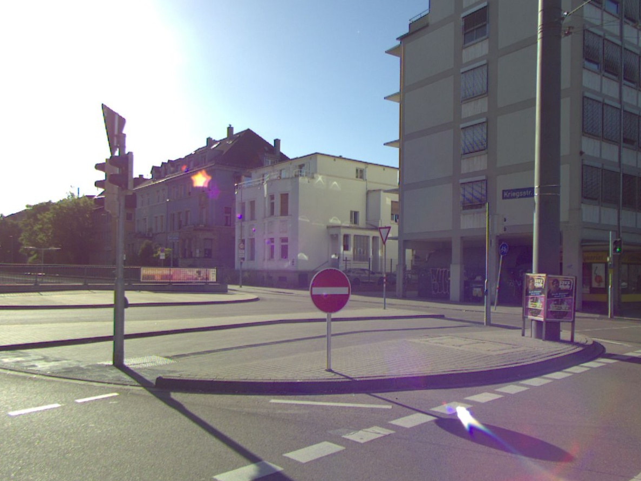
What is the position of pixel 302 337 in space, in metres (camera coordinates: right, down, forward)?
(-0.36, 1.86, 10.55)

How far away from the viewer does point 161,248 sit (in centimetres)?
6033

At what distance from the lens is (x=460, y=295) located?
101 ft

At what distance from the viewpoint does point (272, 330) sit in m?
11.9

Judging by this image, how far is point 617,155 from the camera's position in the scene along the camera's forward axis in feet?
89.7

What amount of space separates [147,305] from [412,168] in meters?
20.2

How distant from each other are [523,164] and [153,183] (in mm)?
57930

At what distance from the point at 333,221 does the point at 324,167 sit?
182 inches

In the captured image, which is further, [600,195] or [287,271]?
[287,271]

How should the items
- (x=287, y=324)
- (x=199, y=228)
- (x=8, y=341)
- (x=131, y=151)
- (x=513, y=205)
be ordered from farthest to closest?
1. (x=199, y=228)
2. (x=513, y=205)
3. (x=287, y=324)
4. (x=8, y=341)
5. (x=131, y=151)

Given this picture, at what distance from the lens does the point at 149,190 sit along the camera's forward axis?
250 feet

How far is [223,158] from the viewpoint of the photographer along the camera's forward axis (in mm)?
61725

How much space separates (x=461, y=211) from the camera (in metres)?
31.1

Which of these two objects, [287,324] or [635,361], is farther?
[287,324]

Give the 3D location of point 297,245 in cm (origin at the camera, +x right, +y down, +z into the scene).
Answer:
(-201, 47, 4540)

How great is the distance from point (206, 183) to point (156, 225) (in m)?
15.4

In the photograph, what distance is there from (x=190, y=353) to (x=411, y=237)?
89.3 ft

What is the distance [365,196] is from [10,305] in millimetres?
35521

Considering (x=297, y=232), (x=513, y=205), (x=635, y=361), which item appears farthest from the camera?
(x=297, y=232)

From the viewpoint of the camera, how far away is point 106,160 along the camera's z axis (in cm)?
824

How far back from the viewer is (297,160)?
49.2m

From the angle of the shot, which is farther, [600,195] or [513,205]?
[513,205]

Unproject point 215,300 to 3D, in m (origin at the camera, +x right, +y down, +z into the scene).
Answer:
(-4.68, 2.58, 23.51)
